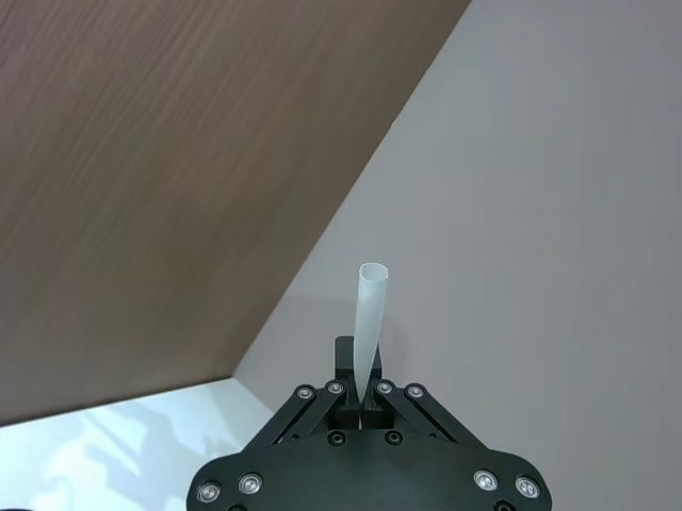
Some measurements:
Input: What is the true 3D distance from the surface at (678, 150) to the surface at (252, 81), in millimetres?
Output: 562 millimeters.
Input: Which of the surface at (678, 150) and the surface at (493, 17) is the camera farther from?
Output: The surface at (493, 17).
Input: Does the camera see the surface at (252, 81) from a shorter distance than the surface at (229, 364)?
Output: Yes.
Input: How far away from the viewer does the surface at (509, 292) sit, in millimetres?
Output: 638 millimeters.
